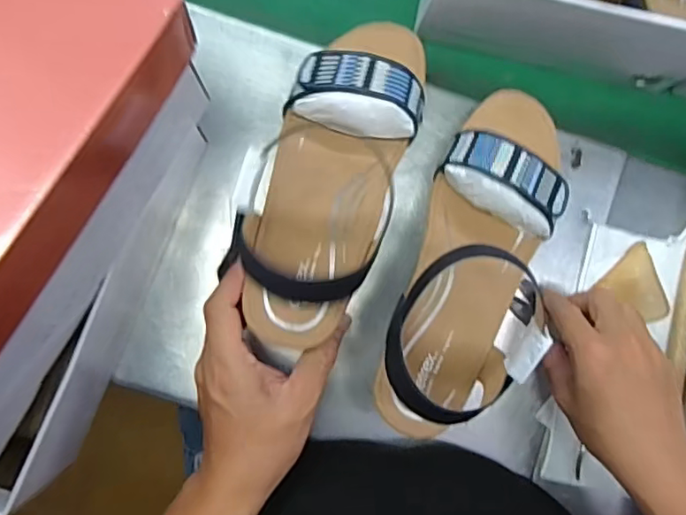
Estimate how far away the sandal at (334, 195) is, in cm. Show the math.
Edges: (390, 22), (258, 347)
Actual size ≈ 22.2 cm
Size in pixels = √((390 − 258)² + (347 − 22)²) = 351 px
Focal length ≈ 570 px
Depth = focal length × actual size / size in pixels = 570 × 22.2 / 351 = 36.1 cm
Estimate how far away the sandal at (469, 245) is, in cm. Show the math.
Edges: (535, 97), (431, 438)
Actual size ≈ 23.4 cm
Size in pixels = √((535 − 431)² + (438 − 97)²) = 357 px
Depth = focal length × actual size / size in pixels = 570 × 23.4 / 357 = 37.4 cm
